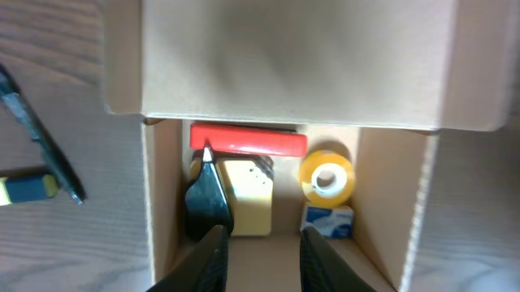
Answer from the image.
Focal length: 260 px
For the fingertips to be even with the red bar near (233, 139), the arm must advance 14 cm.
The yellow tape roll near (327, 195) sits 19 cm from the gripper's fingertips.
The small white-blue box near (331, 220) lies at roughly 28 cm from the camera.
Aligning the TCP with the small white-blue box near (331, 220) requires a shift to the right.
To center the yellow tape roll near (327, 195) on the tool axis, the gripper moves 7 cm right and 10 cm down.
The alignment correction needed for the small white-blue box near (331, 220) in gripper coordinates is 7 cm right and 12 cm down.
